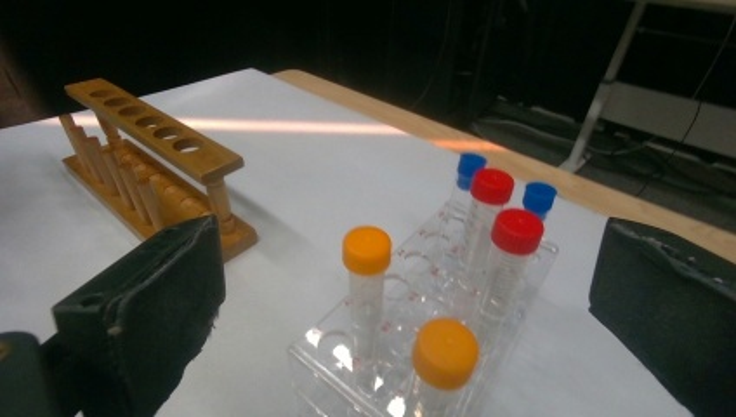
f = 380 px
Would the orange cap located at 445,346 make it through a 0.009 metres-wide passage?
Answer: no
